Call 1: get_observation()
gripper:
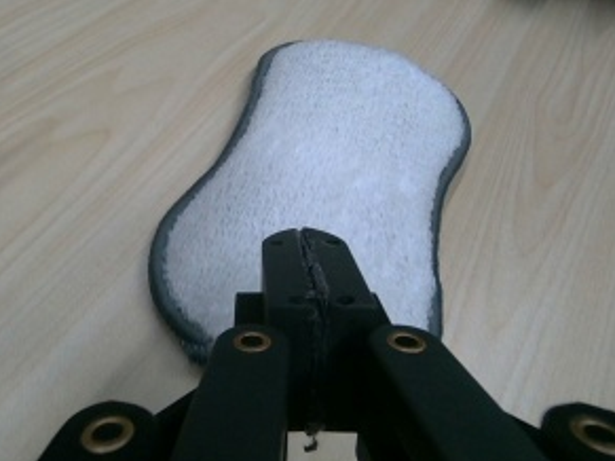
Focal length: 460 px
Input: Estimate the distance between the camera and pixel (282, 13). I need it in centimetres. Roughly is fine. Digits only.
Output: 25
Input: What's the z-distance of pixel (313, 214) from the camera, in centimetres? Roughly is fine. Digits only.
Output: 17
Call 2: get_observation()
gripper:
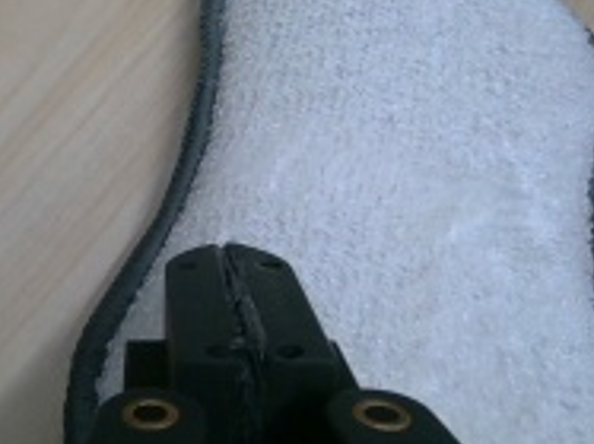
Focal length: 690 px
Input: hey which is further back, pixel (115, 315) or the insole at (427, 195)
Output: insole at (427, 195)
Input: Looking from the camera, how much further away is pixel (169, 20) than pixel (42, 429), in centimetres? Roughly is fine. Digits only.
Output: 6
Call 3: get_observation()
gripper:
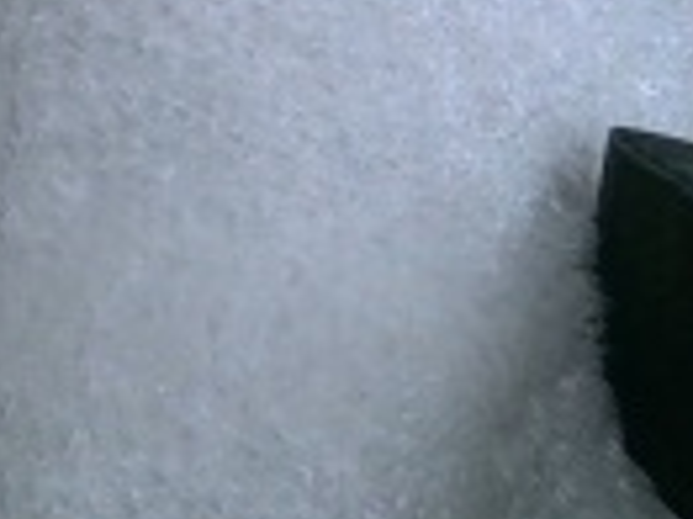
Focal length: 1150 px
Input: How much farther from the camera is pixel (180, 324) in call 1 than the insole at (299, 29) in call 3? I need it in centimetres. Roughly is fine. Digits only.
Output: 4
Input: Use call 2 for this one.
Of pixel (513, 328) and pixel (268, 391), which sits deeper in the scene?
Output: pixel (513, 328)
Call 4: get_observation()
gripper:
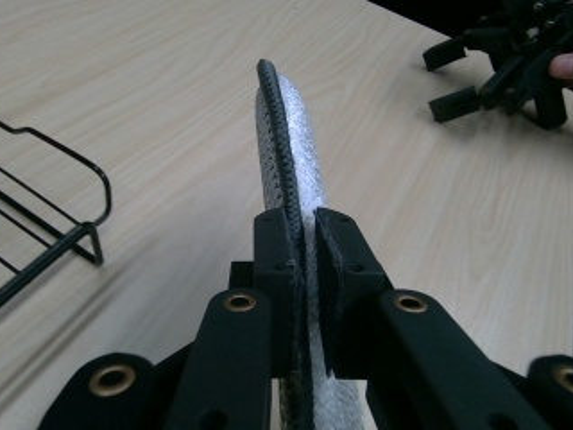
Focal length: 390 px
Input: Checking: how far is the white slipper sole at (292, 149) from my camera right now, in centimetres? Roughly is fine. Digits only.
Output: 13
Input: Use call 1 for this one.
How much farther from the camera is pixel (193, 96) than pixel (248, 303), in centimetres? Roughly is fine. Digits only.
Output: 12
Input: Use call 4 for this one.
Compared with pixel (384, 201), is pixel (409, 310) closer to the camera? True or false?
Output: True.
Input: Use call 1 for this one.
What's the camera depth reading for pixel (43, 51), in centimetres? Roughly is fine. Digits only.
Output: 20
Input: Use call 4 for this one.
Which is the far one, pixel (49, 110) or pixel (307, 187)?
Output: pixel (49, 110)
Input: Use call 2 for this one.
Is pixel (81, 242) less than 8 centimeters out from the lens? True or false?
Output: False.
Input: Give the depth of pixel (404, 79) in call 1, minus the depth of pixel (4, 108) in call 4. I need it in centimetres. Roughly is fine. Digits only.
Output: -5
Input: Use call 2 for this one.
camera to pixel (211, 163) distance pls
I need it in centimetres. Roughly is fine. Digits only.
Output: 14
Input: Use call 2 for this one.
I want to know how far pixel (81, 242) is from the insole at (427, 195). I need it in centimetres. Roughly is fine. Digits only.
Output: 7
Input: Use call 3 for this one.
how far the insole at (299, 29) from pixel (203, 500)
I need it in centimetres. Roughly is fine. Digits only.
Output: 4
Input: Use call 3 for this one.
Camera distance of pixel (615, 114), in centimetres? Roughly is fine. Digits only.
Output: 11
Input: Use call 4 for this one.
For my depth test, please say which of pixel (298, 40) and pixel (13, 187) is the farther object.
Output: pixel (298, 40)
